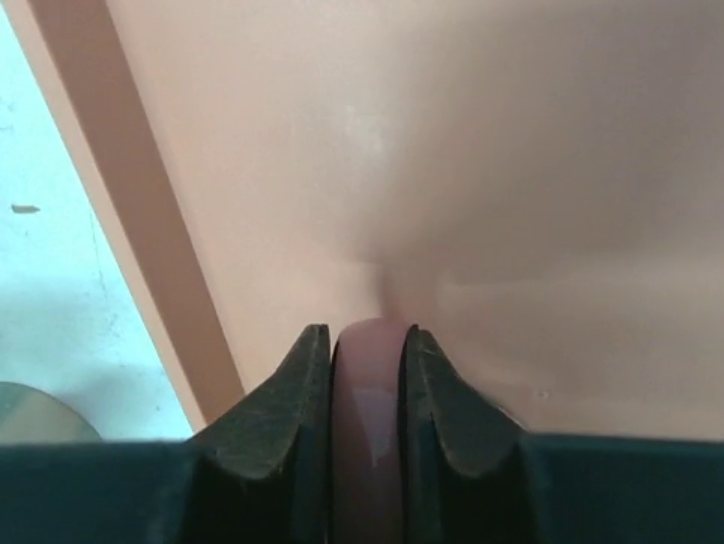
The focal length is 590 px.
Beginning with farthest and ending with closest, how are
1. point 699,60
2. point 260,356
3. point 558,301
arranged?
point 260,356 → point 558,301 → point 699,60

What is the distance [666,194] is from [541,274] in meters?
0.037

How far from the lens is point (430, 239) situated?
161 mm

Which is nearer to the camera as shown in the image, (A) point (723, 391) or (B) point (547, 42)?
(B) point (547, 42)

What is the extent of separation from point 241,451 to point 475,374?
0.125m

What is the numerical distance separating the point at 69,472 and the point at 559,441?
0.091 ft

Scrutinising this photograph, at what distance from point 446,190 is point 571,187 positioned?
0.031 meters

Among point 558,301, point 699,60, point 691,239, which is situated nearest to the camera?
point 699,60

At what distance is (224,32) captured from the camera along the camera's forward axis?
141 mm

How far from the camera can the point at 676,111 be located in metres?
0.125

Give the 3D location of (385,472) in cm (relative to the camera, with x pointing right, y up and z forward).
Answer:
(0.4, -3.5, 10.3)

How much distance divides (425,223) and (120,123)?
0.083 metres

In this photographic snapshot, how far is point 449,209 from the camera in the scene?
0.154m

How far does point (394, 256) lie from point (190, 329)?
2.78 inches

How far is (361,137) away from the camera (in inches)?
5.85

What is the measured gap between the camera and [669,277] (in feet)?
0.487

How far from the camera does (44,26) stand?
0.428ft

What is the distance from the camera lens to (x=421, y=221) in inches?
6.25

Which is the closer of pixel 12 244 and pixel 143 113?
pixel 143 113

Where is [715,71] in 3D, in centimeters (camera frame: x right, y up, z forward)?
(7.3, 4.1, 11.8)

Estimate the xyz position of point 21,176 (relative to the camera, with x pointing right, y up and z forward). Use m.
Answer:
(-0.118, 0.033, 0.207)

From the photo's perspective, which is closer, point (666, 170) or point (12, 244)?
point (666, 170)

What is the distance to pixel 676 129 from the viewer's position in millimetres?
127
